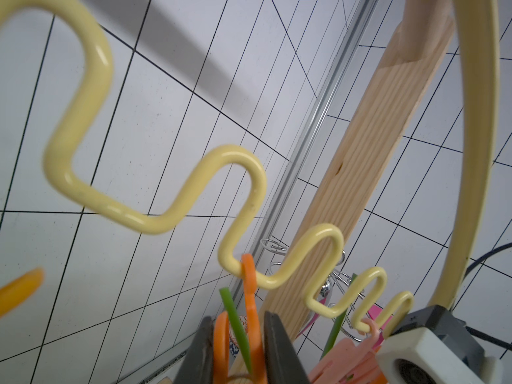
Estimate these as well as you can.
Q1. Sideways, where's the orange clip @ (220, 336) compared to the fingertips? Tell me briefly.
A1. It's 0.006 metres left.

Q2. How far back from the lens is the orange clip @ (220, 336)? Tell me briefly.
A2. Approximately 0.082 metres.

